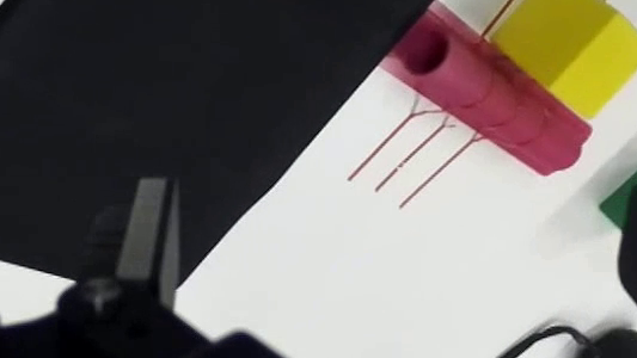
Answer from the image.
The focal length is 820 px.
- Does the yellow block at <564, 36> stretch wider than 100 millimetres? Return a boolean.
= False
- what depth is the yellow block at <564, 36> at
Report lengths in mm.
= 410
